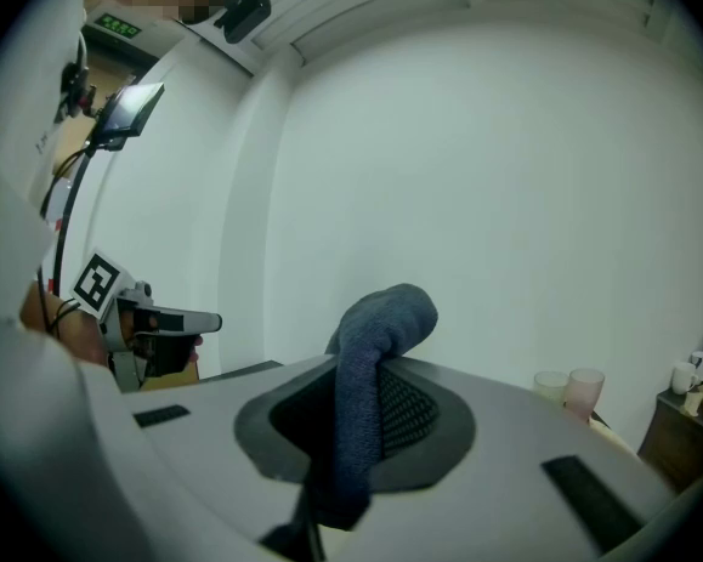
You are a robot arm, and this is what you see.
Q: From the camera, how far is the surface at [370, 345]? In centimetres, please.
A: The surface at [370, 345] sits about 9.2 centimetres away.
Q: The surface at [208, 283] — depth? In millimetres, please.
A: I'd estimate 637 millimetres.
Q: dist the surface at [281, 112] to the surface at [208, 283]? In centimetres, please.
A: Estimated: 101.9 centimetres.
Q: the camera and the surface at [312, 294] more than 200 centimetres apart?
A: no
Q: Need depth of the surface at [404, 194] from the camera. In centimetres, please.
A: Maybe 48.3 centimetres.
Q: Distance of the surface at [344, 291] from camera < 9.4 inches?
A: no
